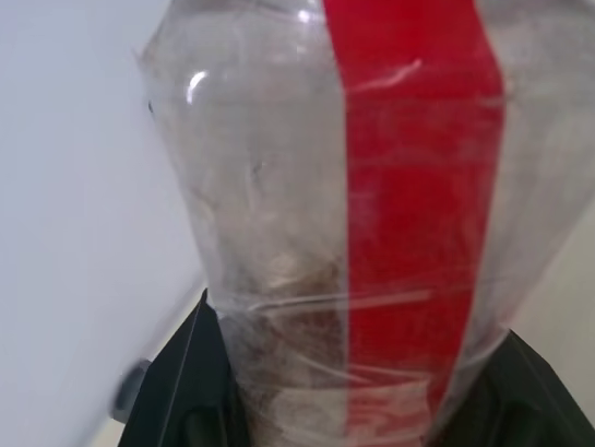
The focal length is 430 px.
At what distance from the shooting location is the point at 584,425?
6.2 centimetres

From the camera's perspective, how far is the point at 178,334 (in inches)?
2.73

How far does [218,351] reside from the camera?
0.211ft

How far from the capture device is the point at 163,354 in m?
0.066

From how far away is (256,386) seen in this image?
0.063 m
